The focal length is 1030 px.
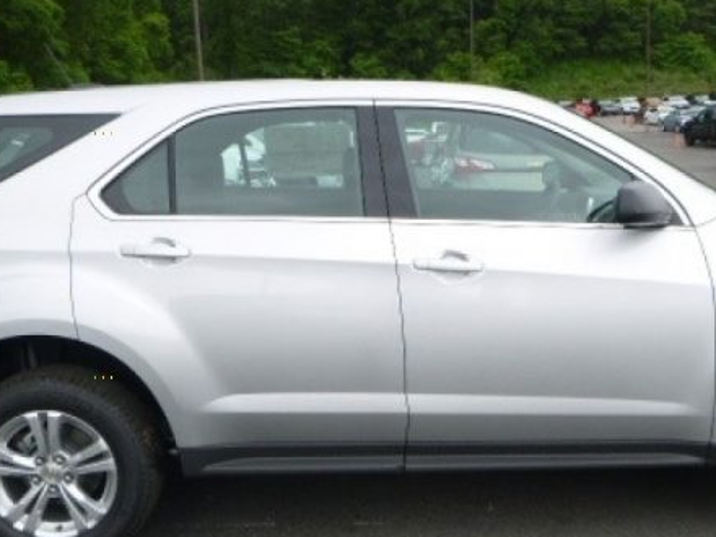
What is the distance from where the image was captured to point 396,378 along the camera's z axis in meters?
3.73

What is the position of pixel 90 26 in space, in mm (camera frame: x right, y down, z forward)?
(-12292, -11129, 48478)

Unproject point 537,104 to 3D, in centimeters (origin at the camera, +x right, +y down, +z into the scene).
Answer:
(71, -65, 404)

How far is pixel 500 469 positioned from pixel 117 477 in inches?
55.7

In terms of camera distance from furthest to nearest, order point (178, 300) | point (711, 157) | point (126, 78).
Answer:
point (126, 78)
point (711, 157)
point (178, 300)

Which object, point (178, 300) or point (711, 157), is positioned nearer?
point (178, 300)

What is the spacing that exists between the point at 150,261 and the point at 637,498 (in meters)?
2.30

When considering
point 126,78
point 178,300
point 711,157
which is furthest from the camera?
point 126,78

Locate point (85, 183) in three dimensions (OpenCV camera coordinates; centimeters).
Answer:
(-100, -31, 387)

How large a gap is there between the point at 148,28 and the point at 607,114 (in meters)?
33.6

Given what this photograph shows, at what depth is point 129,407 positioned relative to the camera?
12.6 ft

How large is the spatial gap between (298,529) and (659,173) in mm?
2022

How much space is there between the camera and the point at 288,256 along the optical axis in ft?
12.2

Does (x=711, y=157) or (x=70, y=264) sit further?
(x=711, y=157)

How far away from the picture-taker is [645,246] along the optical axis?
12.2ft

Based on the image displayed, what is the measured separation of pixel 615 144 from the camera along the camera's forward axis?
393 cm

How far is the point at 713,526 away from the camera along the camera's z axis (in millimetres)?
4021

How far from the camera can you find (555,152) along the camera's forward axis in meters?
3.91

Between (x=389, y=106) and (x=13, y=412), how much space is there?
5.88ft

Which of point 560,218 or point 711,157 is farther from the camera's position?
point 711,157

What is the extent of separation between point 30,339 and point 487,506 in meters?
1.98

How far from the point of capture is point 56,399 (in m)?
3.78

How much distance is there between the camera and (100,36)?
49.1 metres
